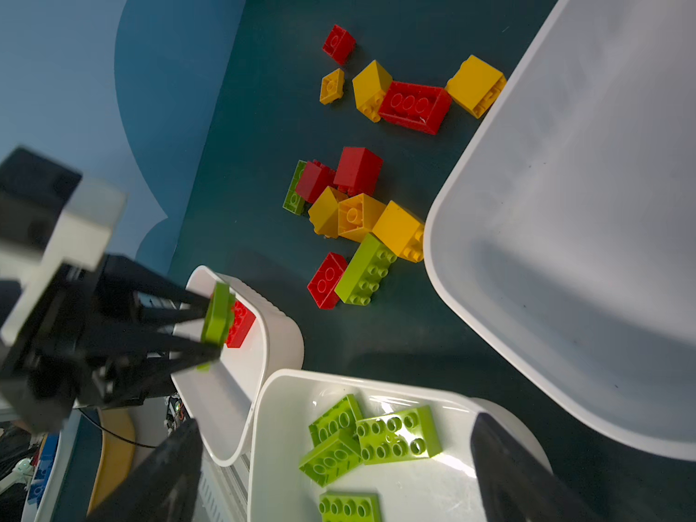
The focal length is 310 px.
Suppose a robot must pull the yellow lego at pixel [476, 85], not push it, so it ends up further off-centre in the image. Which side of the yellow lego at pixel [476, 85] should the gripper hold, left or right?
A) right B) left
A
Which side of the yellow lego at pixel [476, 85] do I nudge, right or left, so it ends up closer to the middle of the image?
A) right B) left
A
